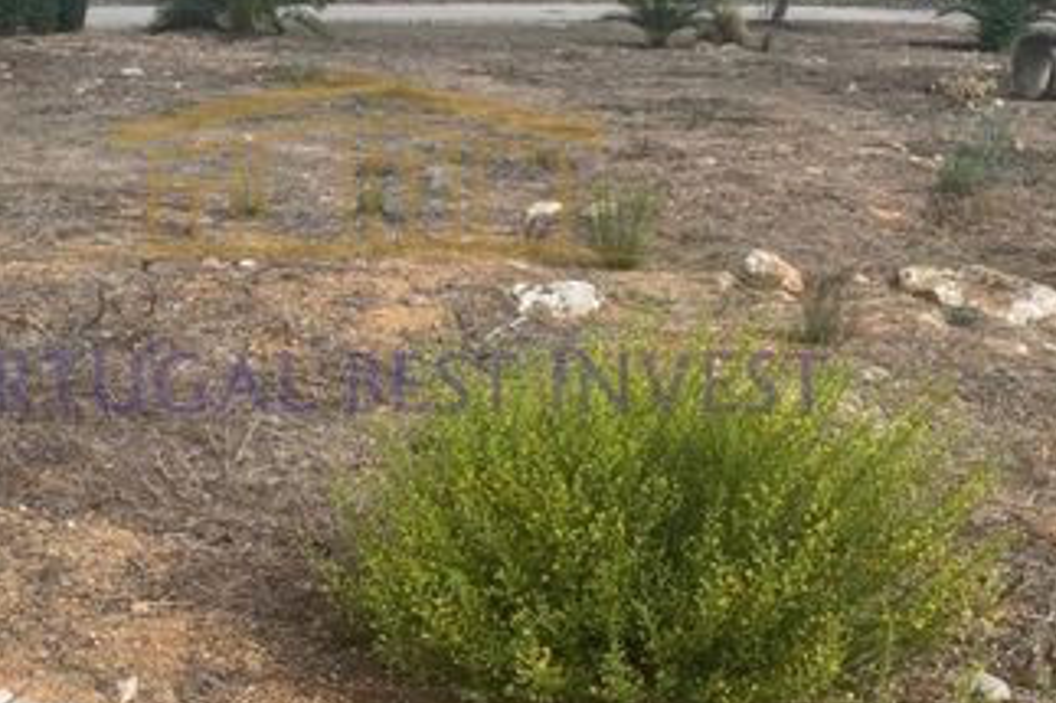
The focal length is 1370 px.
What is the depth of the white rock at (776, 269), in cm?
536.7
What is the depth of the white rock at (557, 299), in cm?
489.8
